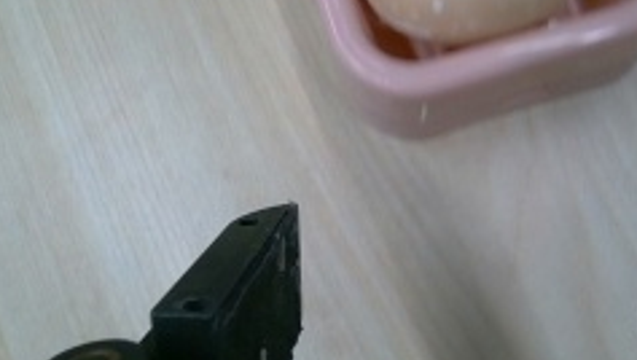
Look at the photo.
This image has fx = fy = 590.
Query: So how far away from us is the pink soap dish located at <493, 68> in this picture?
Result: 12.5cm.
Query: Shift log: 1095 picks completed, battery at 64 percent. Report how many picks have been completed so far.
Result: 1095 picks have been completed.
Query: Find the distance between the surface at <227, 323> and the camera.
Result: 6.9cm.
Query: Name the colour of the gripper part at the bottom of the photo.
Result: The gripper part is black.
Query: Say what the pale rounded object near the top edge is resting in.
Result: In a pink dish.
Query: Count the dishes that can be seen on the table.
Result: There is one dish.
Query: Estimate how far from the lens the surface at <22, 84> is.
Result: 18.2cm.
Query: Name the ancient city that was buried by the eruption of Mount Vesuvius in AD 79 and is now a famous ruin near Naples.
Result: The city was Pompeii.
